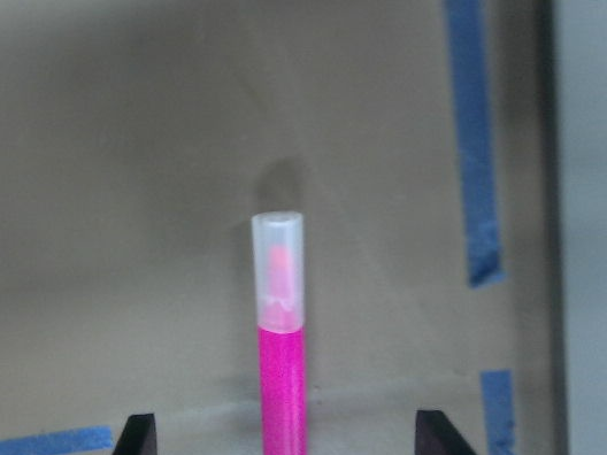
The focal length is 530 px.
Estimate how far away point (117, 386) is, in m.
0.192
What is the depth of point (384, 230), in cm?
16.9
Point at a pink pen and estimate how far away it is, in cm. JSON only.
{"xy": [276, 230], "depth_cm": 16.2}
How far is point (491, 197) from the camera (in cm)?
16.3
